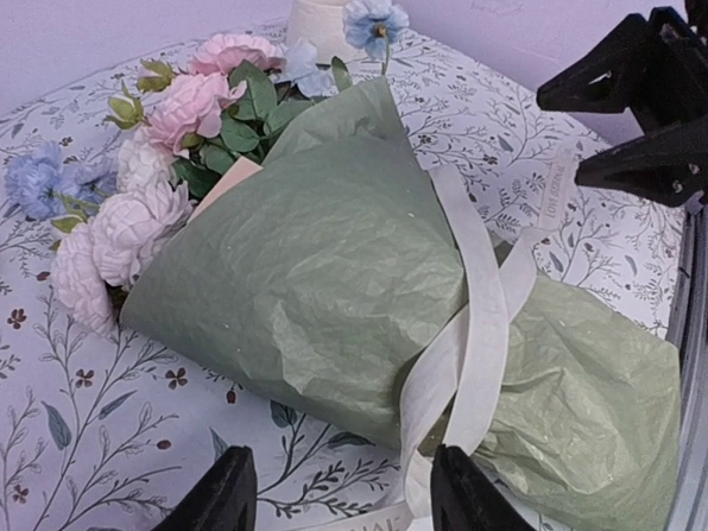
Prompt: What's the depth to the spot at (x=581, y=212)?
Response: 39 cm

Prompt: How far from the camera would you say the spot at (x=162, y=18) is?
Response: 45 cm

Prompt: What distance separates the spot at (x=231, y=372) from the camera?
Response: 18 cm

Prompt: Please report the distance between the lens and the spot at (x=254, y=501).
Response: 9 cm

